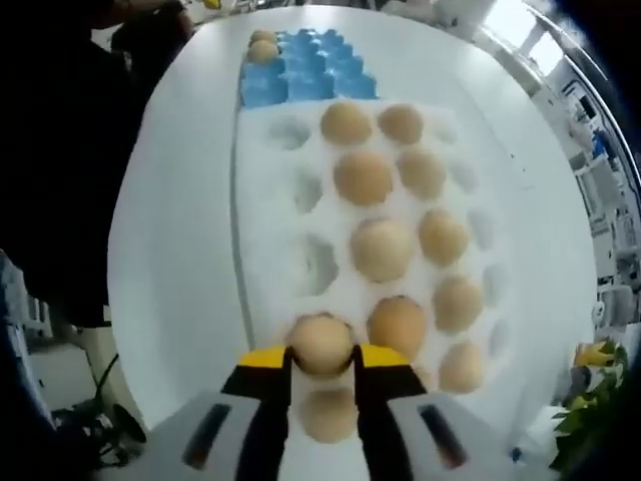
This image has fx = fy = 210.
* **distance from camera to the blue egg tray at pixel x=300, y=78:** 17.1 cm
* **camera depth of the white tray at pixel x=268, y=230:** 13.3 cm
* **measured depth of the white table at pixel x=175, y=241:** 15.8 cm
* **larger camera distance the surface at x=434, y=237 or the surface at x=298, y=96:** the surface at x=298, y=96
* **straight-line distance the white tray at pixel x=268, y=230 to the blue egg tray at pixel x=300, y=78:** 17.3 cm
